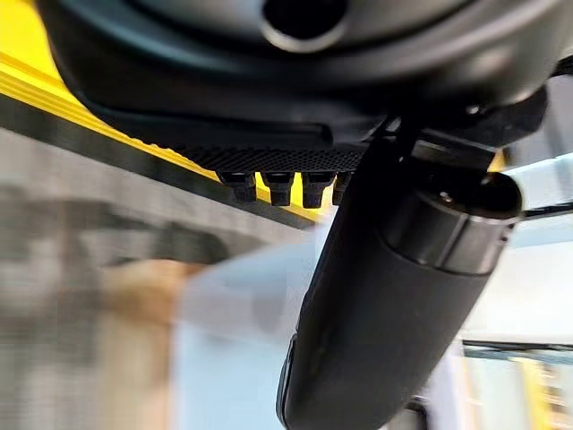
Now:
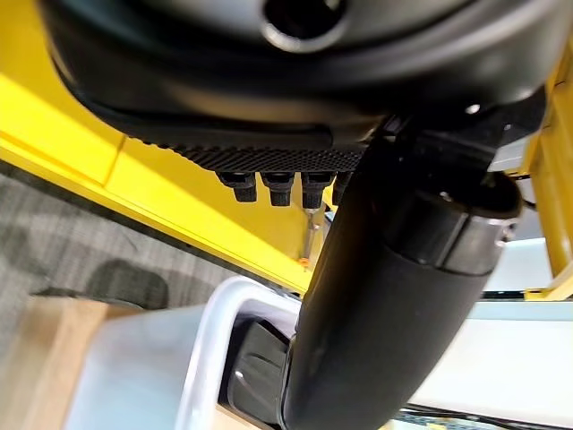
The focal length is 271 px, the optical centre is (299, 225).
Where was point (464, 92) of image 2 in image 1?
on the gripper
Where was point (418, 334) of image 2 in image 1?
on the gripper
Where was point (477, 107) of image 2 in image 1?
on the gripper
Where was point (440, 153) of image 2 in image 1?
on the gripper
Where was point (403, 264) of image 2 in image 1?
on the gripper
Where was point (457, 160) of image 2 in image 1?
on the gripper
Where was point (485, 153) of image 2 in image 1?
on the gripper
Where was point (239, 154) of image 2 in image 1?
on the gripper
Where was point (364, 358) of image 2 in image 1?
on the gripper
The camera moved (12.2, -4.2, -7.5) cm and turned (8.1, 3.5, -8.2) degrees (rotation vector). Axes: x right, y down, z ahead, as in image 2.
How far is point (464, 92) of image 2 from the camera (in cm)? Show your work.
In image 1: it moves with the camera, so can't triangulate
Depth by eye: about 5.2 cm
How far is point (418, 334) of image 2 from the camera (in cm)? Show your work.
In image 1: it moves with the camera, so can't triangulate
Depth by eye: about 7.3 cm
